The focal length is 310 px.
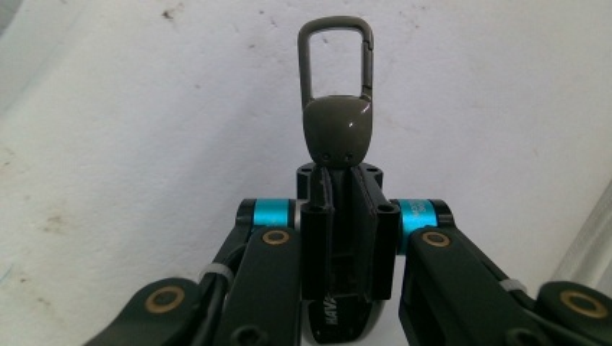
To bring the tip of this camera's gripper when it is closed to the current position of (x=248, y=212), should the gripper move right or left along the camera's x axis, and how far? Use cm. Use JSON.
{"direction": "left", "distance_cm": 2.6}

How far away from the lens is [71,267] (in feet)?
0.539

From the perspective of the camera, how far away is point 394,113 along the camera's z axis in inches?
6.88

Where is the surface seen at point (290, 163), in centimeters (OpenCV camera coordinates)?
(-0.8, -0.5, 17.1)

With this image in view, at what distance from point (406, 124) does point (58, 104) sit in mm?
190

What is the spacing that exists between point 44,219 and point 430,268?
0.193m

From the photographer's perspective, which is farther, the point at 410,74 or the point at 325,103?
the point at 410,74

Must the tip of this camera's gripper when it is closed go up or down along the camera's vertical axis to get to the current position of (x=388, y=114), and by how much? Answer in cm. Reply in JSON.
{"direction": "up", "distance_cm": 4.0}

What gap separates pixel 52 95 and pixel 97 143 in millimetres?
36

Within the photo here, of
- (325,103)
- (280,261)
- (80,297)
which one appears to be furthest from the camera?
(80,297)

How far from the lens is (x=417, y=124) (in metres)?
0.175

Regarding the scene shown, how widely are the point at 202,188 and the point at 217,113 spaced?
0.136 feet

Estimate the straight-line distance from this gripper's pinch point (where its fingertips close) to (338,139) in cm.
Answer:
2.1

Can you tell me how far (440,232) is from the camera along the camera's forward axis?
77mm

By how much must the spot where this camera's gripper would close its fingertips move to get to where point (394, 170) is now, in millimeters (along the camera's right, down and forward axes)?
(39, -9, 60)

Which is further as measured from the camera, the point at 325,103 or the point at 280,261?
the point at 325,103

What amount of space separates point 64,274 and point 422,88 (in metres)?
0.218

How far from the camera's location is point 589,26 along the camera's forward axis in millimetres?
181

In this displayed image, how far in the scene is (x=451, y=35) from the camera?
0.585 ft

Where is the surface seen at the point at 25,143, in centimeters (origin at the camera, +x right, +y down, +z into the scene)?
(-15.0, -1.6, 16.6)

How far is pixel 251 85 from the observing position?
173 millimetres

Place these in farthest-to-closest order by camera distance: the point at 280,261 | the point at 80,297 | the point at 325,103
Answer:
the point at 80,297 > the point at 325,103 > the point at 280,261

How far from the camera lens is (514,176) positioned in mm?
176

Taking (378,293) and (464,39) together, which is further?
(464,39)

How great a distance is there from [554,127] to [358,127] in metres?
0.145

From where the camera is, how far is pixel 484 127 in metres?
0.176

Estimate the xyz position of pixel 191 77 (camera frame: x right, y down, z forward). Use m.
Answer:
(-0.063, -0.053, 0.171)
